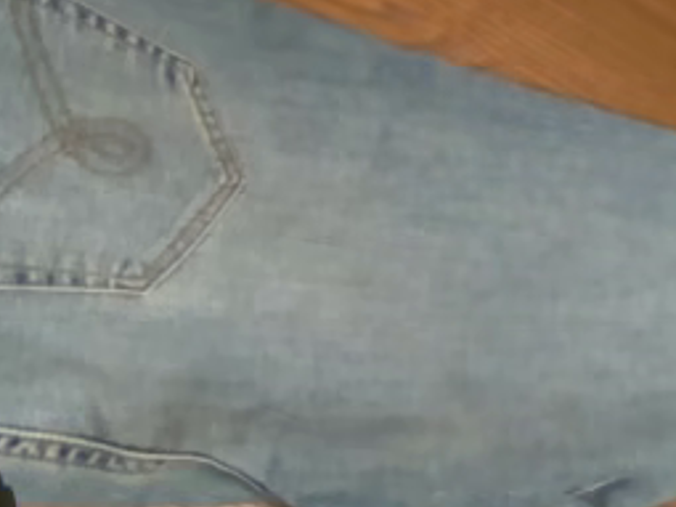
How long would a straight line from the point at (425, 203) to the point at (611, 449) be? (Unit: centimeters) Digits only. 16
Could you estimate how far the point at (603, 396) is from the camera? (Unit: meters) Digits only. 0.45
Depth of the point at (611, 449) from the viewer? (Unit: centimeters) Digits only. 45
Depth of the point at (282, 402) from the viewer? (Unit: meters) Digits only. 0.40
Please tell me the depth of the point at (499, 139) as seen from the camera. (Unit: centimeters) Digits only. 46
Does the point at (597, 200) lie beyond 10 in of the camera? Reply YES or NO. YES.
